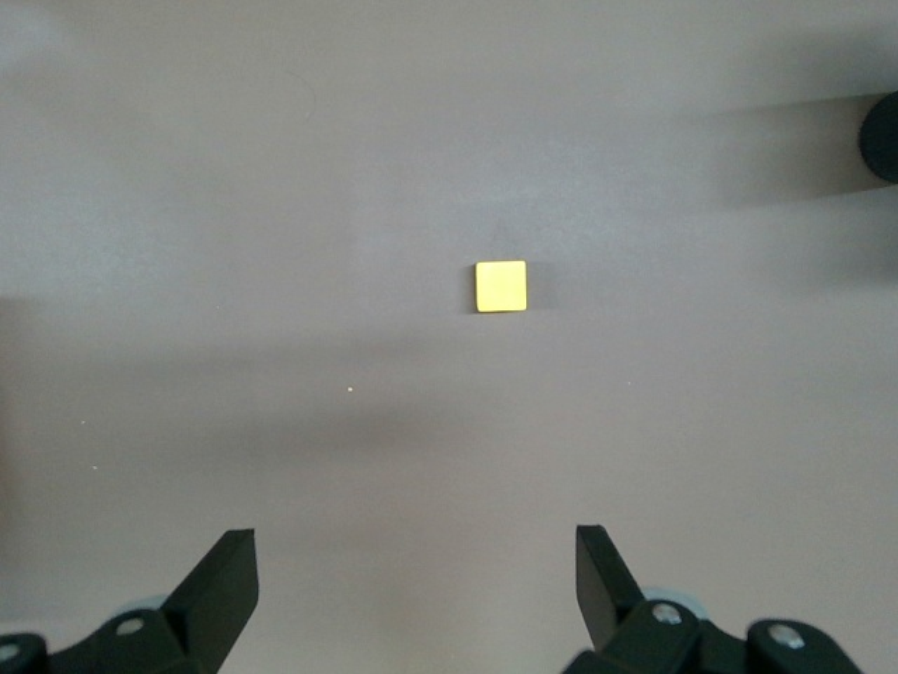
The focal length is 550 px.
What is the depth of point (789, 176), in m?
0.568
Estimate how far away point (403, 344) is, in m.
0.602
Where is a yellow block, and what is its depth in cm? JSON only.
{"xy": [500, 280], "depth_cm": 55.6}
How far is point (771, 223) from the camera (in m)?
0.575
